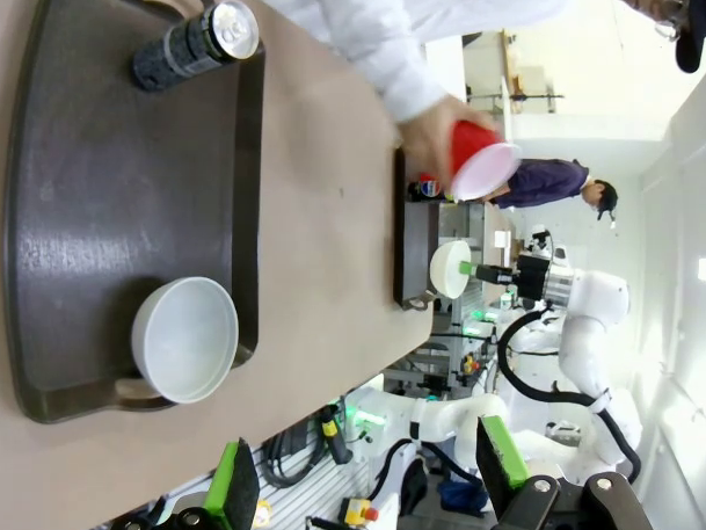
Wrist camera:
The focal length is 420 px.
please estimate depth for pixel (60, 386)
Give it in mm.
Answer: The camera is 280 millimeters from pixel (60, 386).
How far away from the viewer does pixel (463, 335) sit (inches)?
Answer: Roughly 123.2 inches from the viewpoint.
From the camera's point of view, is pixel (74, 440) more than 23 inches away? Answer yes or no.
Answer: no
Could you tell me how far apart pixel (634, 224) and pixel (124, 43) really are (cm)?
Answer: 474.7 centimeters or so.
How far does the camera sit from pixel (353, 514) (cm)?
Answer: Its depth is about 104.0 centimeters.
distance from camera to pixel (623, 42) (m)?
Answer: It's about 3.141 meters away.
